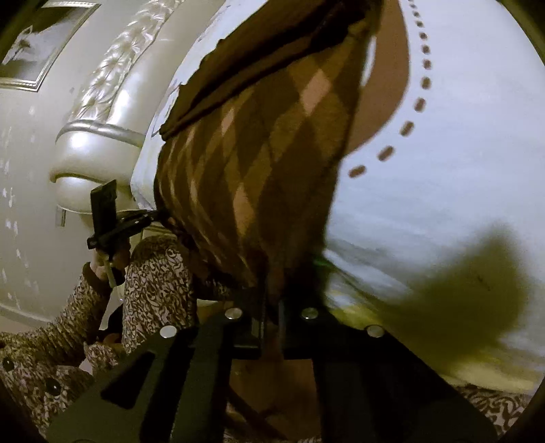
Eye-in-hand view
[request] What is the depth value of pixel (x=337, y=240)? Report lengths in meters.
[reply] 0.086 m
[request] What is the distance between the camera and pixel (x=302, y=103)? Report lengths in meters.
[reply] 0.096 m
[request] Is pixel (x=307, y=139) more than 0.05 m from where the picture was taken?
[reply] Yes
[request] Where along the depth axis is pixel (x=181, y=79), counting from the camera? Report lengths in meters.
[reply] 0.593 m
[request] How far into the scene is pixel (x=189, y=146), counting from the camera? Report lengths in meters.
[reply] 0.204 m
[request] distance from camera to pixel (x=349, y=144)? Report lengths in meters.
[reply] 0.080 m
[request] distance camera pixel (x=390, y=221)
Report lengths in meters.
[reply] 0.065 m
